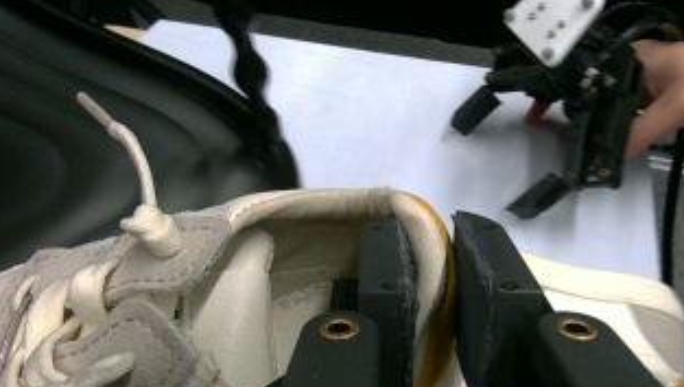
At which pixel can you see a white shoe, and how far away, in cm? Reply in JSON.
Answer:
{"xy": [195, 320], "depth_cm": 10.1}

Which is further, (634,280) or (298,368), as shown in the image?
(634,280)

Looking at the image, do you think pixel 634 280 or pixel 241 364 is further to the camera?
pixel 634 280

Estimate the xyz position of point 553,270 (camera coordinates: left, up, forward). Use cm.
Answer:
(-10.6, -3.8, 22.6)

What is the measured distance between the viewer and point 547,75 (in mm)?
320

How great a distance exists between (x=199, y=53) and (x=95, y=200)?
1.020ft

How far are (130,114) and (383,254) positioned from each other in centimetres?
19.1

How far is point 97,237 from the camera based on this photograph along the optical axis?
21.1 cm

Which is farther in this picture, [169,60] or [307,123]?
[307,123]

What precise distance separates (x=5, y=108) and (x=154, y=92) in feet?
0.199

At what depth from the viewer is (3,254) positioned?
20.7cm

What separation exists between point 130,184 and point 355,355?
0.188m

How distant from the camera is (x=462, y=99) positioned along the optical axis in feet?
1.390

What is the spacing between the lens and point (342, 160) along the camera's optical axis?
384 millimetres

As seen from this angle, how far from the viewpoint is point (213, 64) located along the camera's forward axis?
0.478 meters

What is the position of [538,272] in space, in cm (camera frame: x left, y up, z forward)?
(-9.7, -3.9, 22.3)

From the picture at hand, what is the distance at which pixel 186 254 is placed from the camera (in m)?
0.099

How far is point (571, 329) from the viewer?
6.7cm
